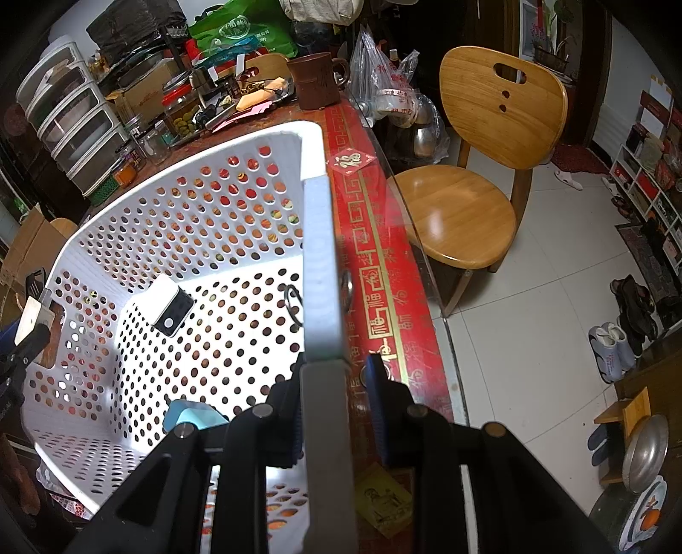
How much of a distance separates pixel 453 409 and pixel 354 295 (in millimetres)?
116

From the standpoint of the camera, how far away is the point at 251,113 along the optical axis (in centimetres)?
44.5

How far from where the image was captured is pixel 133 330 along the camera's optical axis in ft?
0.75

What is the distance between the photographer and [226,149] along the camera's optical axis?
139 mm

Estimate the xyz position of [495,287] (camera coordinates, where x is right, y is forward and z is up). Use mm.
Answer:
(680, 988, 27)

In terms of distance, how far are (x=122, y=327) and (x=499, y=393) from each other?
107.6 centimetres

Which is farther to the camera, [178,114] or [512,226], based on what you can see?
[512,226]

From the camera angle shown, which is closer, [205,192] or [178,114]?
[205,192]

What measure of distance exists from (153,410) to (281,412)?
194 millimetres

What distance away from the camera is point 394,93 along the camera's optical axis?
0.57 m

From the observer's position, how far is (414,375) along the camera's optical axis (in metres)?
0.17

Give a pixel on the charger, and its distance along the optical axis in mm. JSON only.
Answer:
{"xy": [171, 305], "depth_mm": 200}

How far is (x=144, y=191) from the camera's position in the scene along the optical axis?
6.03 inches

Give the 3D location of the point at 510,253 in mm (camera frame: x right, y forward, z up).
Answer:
(824, 1049, 193)

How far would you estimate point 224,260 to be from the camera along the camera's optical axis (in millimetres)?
223

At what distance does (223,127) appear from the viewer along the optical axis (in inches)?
18.89

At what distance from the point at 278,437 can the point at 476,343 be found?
1.01m

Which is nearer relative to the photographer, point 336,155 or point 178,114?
point 336,155

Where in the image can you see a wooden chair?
(477, 170)
